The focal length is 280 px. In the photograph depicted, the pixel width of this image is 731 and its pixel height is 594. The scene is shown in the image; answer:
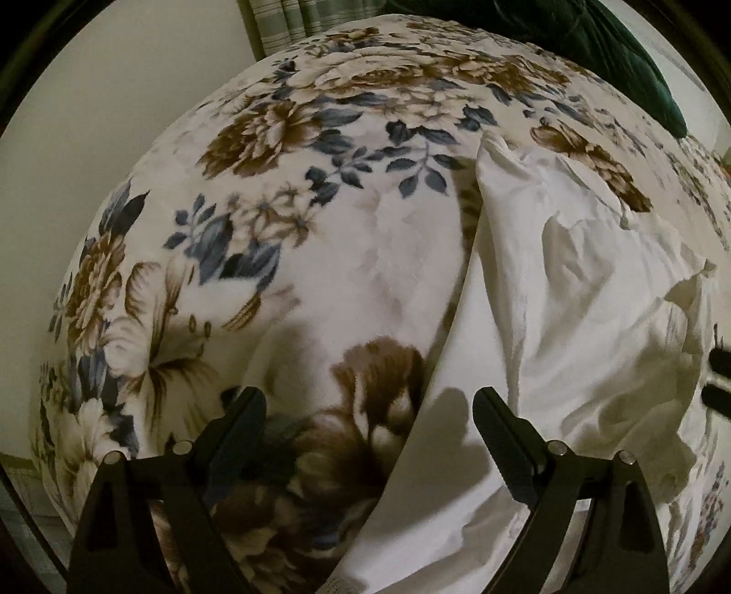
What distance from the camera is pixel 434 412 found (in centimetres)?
13.4

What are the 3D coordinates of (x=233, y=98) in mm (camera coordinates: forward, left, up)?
(289, 199, 314)

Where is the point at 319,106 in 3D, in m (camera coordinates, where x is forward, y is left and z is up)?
(0.247, 0.054, 0.226)

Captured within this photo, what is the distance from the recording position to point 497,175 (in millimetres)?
174

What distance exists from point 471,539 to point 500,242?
17.6cm

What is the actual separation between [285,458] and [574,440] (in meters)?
0.164

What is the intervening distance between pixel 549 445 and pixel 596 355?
10.7 centimetres

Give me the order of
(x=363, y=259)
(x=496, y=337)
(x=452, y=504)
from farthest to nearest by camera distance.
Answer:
1. (x=363, y=259)
2. (x=496, y=337)
3. (x=452, y=504)

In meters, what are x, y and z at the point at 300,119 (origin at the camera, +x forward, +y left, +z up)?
(0.241, 0.071, 0.202)

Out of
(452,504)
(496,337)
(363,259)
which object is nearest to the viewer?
(452,504)

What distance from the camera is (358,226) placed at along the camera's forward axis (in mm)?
182

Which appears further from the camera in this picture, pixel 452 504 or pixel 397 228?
pixel 397 228

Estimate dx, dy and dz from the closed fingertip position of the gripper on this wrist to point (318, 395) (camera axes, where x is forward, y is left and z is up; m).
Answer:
(0.015, 0.027, -0.011)

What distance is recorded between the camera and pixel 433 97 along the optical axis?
240 millimetres

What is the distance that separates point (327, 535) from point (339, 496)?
0.087ft

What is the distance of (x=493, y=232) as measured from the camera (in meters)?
0.164

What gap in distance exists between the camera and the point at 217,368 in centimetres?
15.6

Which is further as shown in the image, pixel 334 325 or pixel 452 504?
pixel 334 325

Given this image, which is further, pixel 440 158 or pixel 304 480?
pixel 440 158

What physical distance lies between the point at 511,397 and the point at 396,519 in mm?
88

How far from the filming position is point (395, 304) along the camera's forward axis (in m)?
0.160

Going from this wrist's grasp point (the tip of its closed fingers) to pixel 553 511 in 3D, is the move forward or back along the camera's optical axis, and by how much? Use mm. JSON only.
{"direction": "back", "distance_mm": 89}

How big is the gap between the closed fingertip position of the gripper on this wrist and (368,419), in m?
0.023

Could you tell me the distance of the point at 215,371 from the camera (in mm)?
155

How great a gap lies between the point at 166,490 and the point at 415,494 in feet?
0.381

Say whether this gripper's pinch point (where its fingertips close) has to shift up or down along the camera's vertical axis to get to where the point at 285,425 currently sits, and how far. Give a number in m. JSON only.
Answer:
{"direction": "down", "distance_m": 0.028}

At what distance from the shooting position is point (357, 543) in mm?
110
